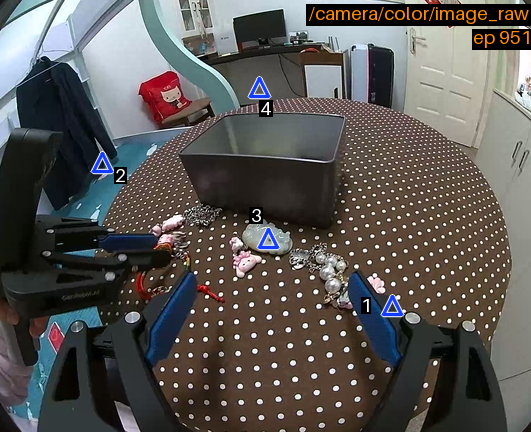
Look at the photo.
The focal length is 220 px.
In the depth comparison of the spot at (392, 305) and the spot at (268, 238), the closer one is the spot at (392, 305).
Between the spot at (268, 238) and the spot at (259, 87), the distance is 2.416 m.
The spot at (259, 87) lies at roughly 2.129 m from the camera.
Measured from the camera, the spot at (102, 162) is 1.109 m away.
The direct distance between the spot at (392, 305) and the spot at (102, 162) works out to 1.562 m.
